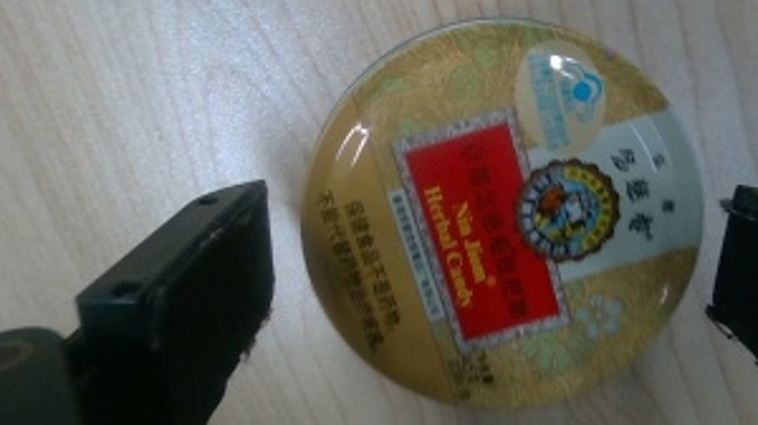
Side to side, the width of the round gold tin is about 6.9 centimeters.
